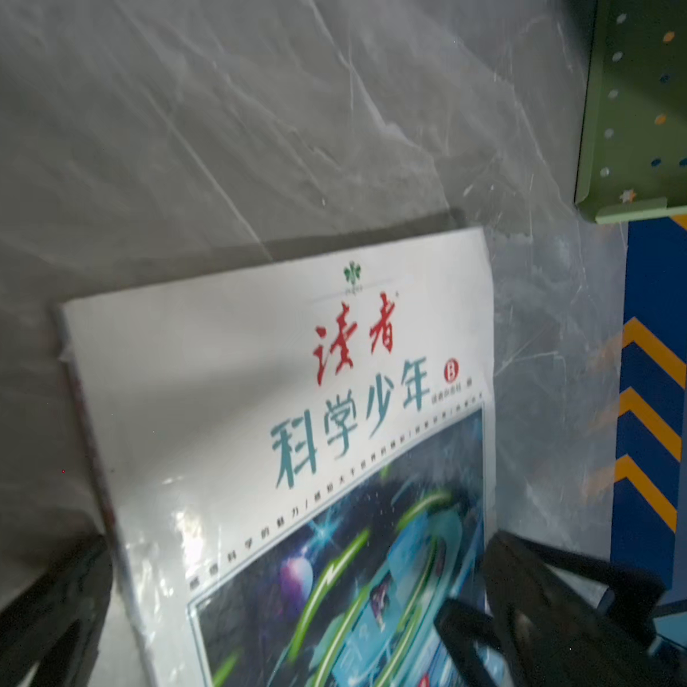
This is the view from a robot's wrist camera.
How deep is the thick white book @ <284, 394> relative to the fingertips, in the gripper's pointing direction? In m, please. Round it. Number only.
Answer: 0.05
